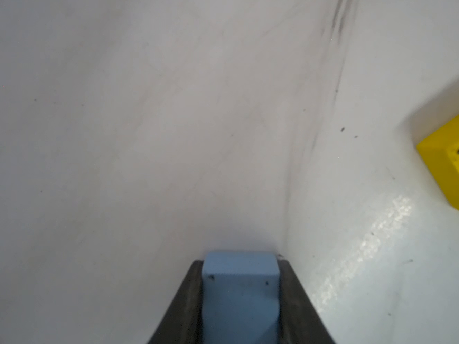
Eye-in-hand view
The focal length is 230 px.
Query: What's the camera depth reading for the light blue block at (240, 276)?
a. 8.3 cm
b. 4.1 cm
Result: a
